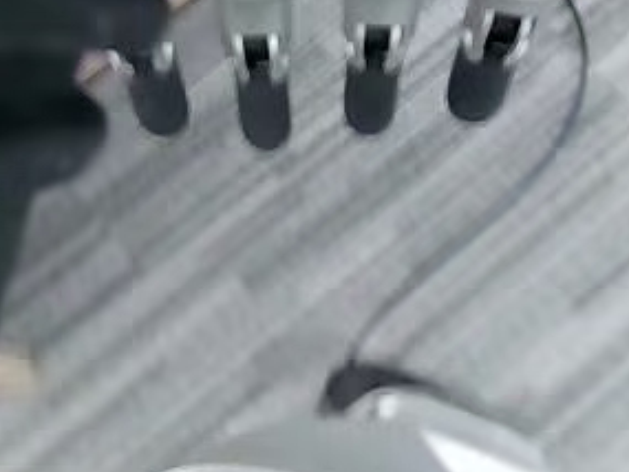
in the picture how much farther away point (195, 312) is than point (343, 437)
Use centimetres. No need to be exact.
~41 centimetres

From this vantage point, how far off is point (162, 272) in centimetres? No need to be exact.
~66 centimetres

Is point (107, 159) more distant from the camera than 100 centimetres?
Nope

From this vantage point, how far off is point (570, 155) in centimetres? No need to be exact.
~70 centimetres

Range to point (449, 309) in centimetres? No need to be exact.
~66 centimetres

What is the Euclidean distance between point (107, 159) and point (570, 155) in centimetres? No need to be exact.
~45 centimetres

